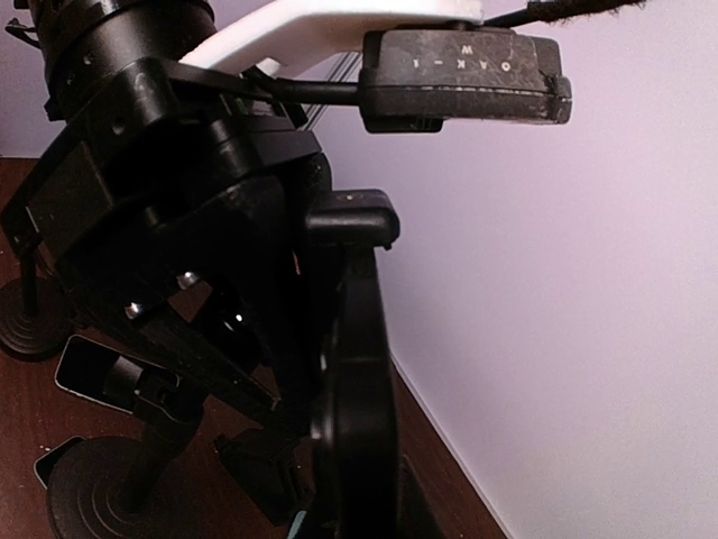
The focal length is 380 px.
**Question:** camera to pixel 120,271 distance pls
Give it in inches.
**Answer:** 3.1 in

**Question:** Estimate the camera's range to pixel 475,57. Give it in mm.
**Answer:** 75 mm

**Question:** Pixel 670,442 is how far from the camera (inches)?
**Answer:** 16.3 in

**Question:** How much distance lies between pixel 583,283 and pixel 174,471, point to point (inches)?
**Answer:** 23.9 in

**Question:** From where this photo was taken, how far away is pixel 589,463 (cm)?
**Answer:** 49.7 cm

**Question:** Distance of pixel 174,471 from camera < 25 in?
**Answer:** Yes

